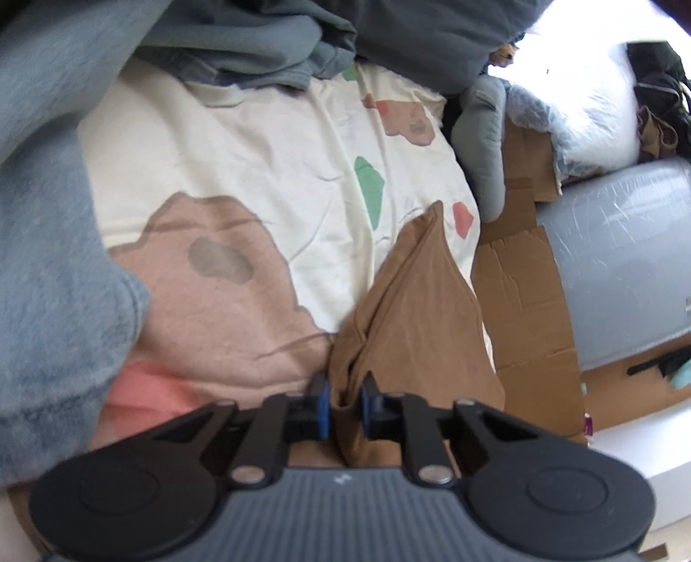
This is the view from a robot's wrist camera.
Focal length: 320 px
1. How far apart, point to point, are the spot at 214,223 and the spot at 434,429, in millimeters? Digits only.
117
2. Length of the straight line joining the spot at 254,36 and the spot at 93,127, in millimeters? Digits only.
104
3. Which one is deeper in the image, the spot at 214,223 or the spot at 93,127?
spot at 214,223
4. Checking: how far is the spot at 148,318 from my camera right now, in millimeters? Digits only.
90
5. Now find how far the spot at 148,318 is from the spot at 125,389. Measure in millimeters. Digits only.
24
6. What's nearer the camera in this picture, the spot at 254,36 or the spot at 531,380?
spot at 254,36
